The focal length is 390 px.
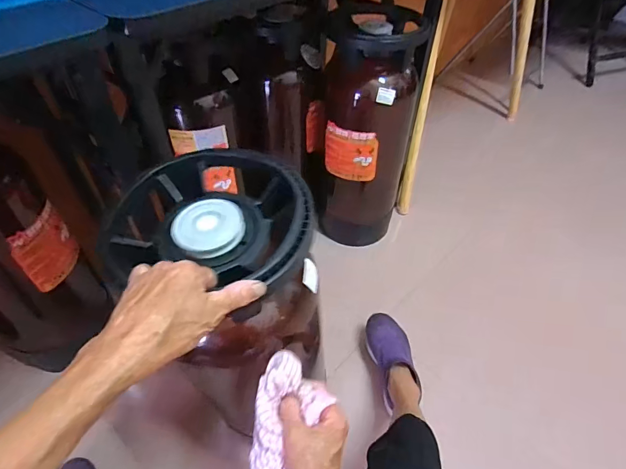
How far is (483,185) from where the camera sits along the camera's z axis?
2.115m

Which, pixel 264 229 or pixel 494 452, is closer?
pixel 264 229

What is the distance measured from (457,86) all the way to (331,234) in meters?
1.424

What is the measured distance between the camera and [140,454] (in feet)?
2.490

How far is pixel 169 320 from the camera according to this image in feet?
0.920

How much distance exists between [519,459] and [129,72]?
1.043m

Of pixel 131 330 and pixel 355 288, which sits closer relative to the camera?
pixel 131 330

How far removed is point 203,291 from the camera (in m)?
0.315

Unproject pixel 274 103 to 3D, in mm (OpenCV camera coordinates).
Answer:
(-99, -330, 1034)

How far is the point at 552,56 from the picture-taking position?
7.193 feet

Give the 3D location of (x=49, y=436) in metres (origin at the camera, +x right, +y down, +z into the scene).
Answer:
(-0.154, 0.118, 0.215)

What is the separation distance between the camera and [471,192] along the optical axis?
2.164 m

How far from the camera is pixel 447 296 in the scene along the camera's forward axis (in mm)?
1079

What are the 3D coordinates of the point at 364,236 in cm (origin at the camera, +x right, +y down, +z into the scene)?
(15.6, 1.2, 117.9)

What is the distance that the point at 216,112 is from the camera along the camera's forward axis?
2.999 feet

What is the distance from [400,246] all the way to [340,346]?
0.418 metres

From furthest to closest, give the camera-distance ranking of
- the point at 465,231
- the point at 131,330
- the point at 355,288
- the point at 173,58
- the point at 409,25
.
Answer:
the point at 465,231 > the point at 355,288 > the point at 409,25 > the point at 173,58 > the point at 131,330

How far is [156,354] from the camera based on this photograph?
26.8cm

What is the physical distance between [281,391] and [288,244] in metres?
0.169

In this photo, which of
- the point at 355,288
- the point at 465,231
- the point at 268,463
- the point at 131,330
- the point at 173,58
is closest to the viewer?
the point at 131,330

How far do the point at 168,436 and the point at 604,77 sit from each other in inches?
99.57

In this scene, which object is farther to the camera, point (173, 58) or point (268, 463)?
point (173, 58)

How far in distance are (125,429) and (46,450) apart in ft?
2.262
